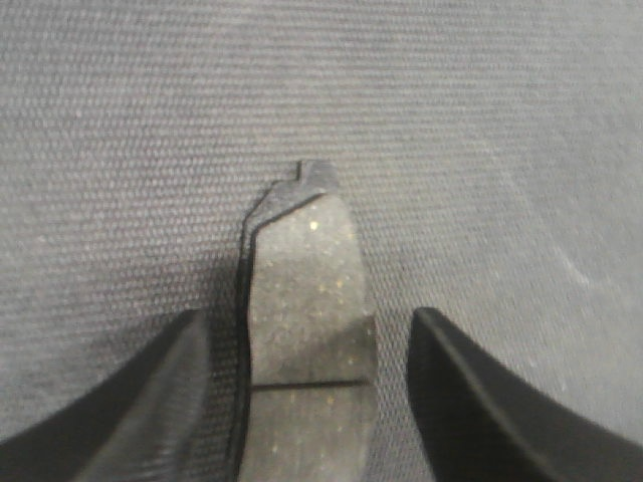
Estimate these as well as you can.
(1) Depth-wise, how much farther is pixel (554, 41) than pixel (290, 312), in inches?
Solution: approximately 1.7 in
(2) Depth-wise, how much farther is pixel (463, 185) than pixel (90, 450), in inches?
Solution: approximately 3.7 in
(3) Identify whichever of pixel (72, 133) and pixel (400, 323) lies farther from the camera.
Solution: pixel (400, 323)
